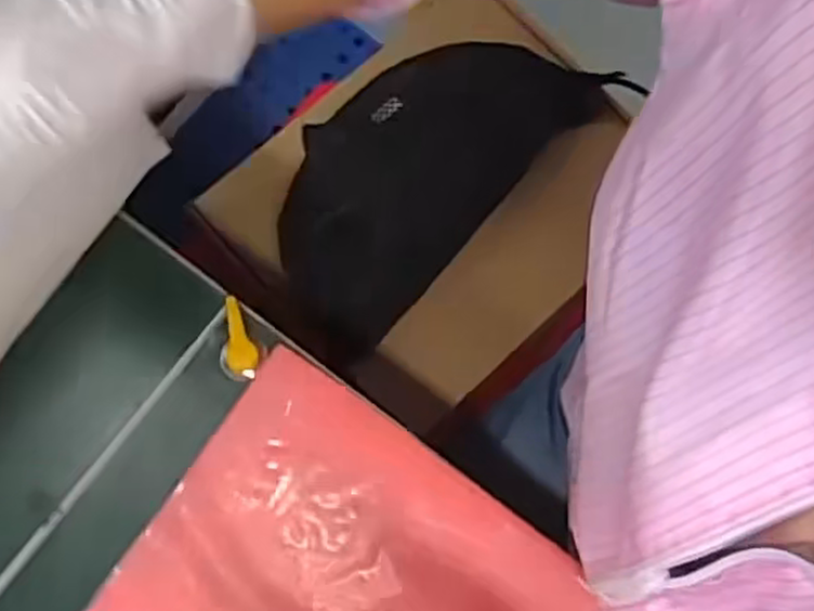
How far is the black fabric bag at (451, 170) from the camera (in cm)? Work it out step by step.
Edges: (326, 348), (619, 71)
Actual span: about 32.0 cm
Apparent span = sqrt((619 - 326)^2 + (348 - 71)^2) = 403 px
Focal length: about 800 px
Depth = focal length * actual span / apparent span = 800 * 32.0 / 403 = 63.5 cm
